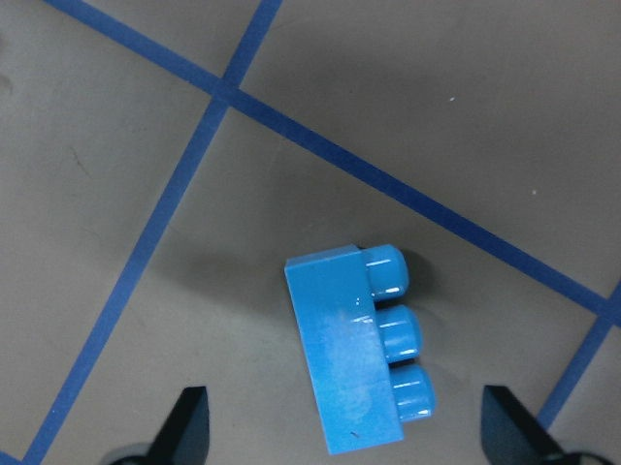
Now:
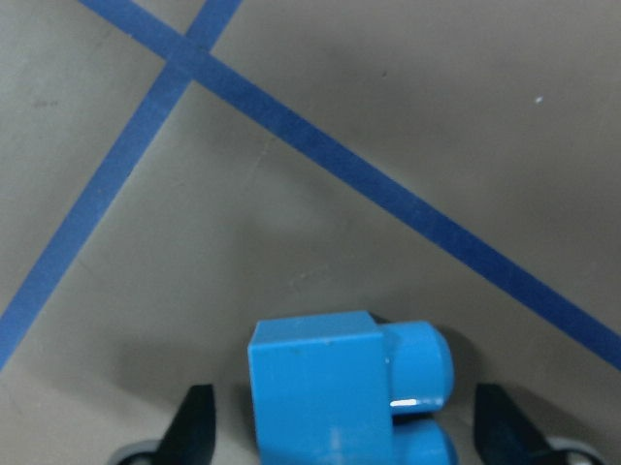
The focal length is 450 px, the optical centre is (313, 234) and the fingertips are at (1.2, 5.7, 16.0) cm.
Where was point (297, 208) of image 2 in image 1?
[303, 183]
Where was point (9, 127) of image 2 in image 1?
[118, 146]
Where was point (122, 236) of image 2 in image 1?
[196, 209]
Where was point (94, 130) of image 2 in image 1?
[171, 144]
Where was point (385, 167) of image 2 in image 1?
[357, 151]
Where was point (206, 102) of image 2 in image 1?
[239, 119]
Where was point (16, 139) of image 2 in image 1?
[124, 154]
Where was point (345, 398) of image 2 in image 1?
[344, 290]
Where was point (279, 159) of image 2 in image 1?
[289, 152]
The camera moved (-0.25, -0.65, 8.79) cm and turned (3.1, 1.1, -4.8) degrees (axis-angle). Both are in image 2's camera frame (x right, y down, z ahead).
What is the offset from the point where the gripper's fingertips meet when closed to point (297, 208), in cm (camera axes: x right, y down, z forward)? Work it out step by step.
Match in image 1: (303, 183)
Lens distortion: small
Corrected for the turn = (303, 183) rotated by (-3.1, -1.1, 4.8) degrees = (298, 206)
Disparity in y = 206 - 208 = -2 px, too small to triangulate
Depth by eye ≈ 15.1 cm
Right of the camera = (x - centre x) × depth / focal length = (297 - 313) × 15.1 / 450 = -0.5 cm
Down from the camera = (y - centre y) × depth / focal length = (208 - 234) × 15.1 / 450 = -0.9 cm
From the fingertips = (right, down, depth) - fingertips = (-0.5, -0.9, 15.1) - (1.2, 5.7, 16.0) = (-1.7, -6.6, -0.9) cm
Would the fingertips close on that exact spot? no
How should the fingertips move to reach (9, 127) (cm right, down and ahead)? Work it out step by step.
Match in image 1: (118, 146)
Lens distortion: small
Corrected for the turn = (118, 146) rotated by (-3.1, -1.1, 4.8) degrees = (117, 154)
Disparity in x = 117 - 9 = 108 px
Pixels from centre = 117 - 313 = -196 px
Depth = (focal length × move right - pixels from centre × move ahead) / disparity = (450 × (-0.25) - (-196) × 8.79) / 108 = (-112.5 - (-1722.84)) / 108 = 1610.34 / 108 = 14.9 cm
Right of the camera = (x - centre x) × depth / focal length = (9 - 313) × 14.9 / 450 = -10.1 cm
Down from the camera = (y - centre y) × depth / focal length = (127 - 234) × 14.9 / 450 = -3.5 cm
From the fingertips = (right, down, depth) - fingertips = (-10.1, -3.5, 14.9) - (1.2, 5.7, 16.0) = (-11.3, -9.2, -1.1) cm
Would the fingertips close on that exact spot? no
